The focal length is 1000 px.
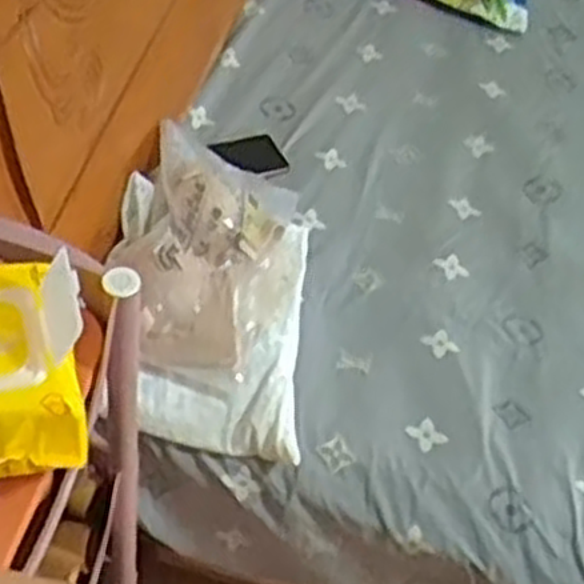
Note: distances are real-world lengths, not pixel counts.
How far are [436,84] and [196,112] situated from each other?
1.494ft

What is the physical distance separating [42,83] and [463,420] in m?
0.65

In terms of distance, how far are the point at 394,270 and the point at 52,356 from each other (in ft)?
2.44

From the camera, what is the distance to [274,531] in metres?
1.22

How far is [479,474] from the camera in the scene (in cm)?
120.3

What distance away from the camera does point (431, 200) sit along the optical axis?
154.0 centimetres

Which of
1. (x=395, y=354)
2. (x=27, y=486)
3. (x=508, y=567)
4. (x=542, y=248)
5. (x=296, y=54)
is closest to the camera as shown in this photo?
(x=27, y=486)

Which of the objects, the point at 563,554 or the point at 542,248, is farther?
the point at 542,248

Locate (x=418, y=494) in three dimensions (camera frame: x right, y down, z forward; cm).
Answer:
(14.5, 23.4, 117.8)

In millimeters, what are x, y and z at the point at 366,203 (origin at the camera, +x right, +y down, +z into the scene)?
(108, -130, 1487)

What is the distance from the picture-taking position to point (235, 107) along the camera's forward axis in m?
1.57

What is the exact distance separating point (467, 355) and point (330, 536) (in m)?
0.31

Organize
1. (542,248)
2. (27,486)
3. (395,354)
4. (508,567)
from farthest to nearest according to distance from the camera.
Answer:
(542,248) → (395,354) → (508,567) → (27,486)

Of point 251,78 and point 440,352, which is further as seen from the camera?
point 251,78

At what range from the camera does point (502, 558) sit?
1161 mm

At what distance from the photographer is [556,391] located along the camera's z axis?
4.282 ft

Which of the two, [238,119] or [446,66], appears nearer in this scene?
[238,119]

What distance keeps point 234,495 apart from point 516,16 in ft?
3.65

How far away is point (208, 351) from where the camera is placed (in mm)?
1164

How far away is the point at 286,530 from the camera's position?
1.21 metres

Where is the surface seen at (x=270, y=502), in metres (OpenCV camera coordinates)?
(-0.026, 0.249, 1.190)

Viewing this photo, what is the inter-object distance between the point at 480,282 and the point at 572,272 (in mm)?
147

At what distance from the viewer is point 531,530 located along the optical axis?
3.842 ft
